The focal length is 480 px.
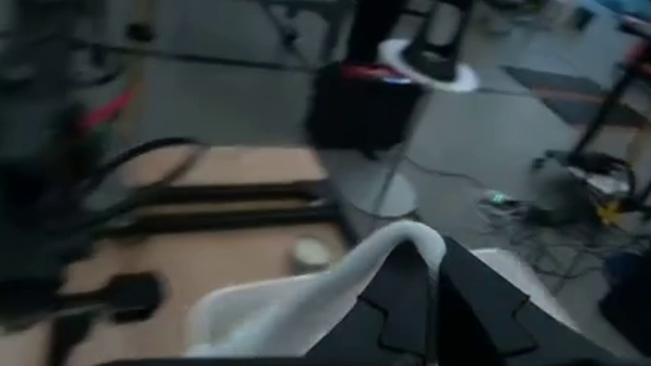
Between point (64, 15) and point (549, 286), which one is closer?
point (64, 15)

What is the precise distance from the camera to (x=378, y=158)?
2.416 metres

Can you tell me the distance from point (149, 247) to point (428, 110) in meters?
2.637

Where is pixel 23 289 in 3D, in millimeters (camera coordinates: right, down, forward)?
(-197, 70, 344)

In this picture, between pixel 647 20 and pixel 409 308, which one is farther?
pixel 647 20

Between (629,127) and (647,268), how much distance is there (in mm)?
1813

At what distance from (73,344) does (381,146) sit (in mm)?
2119

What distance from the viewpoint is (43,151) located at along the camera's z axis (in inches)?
13.03

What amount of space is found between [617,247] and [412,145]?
1.198 metres

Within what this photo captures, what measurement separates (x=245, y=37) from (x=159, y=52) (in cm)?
61.7

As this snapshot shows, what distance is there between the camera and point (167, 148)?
29.68 inches

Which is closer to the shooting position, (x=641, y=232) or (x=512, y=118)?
(x=641, y=232)

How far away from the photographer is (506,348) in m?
0.059

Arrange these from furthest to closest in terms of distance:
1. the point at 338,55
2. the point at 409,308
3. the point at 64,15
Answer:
the point at 338,55 → the point at 64,15 → the point at 409,308

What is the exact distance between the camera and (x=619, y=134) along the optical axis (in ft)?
10.267

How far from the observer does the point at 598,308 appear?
2030mm

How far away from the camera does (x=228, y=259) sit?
63.5cm

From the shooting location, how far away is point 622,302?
6.240ft

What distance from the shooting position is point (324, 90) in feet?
7.519

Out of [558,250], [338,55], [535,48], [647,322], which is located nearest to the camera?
[647,322]

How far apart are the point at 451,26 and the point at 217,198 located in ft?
4.194

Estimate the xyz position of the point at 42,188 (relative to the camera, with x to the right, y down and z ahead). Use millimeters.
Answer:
(-191, 3, 353)

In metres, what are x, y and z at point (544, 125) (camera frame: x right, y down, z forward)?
(1.647, -0.427, 3.452)
